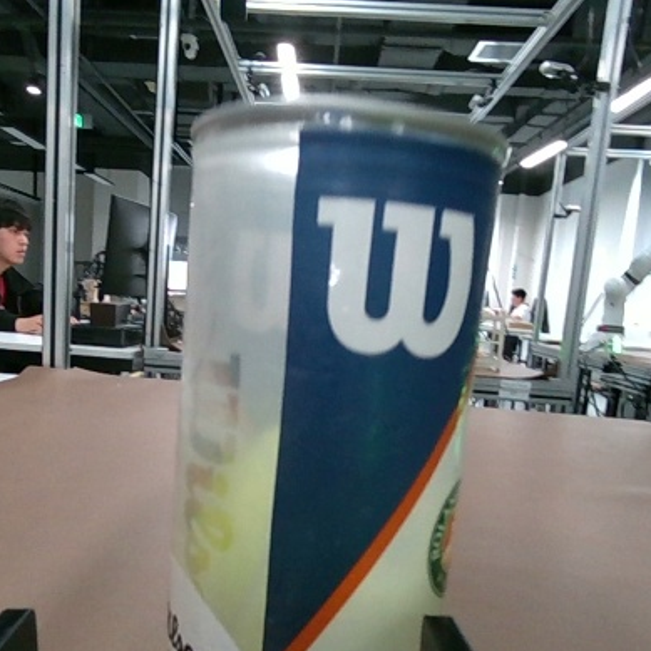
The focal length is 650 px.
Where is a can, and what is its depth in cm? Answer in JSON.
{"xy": [343, 210], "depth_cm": 12.8}
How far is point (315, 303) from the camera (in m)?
0.132
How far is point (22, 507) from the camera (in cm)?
50.3
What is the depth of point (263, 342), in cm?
13.7
